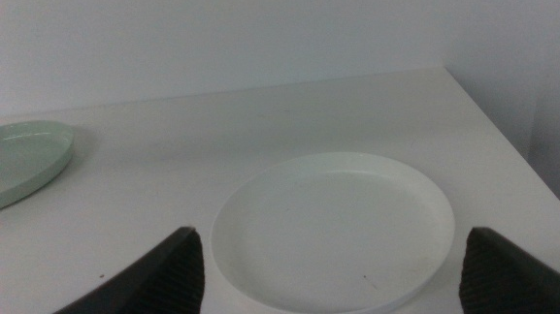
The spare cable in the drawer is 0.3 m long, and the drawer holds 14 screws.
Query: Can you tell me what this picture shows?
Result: A round white plate or shallow dish sits on a pale surface between two dark gripper fingers, with part of a pale green dish at the left edge.
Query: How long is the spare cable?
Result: 0.3 m
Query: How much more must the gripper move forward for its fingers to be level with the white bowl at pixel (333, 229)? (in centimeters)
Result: 21.0
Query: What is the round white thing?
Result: It looks like a plate or shallow dish.
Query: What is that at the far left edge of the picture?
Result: It's part of a pale green plate or shallow dish.
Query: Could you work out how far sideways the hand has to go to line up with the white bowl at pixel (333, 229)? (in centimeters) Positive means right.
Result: 1.3
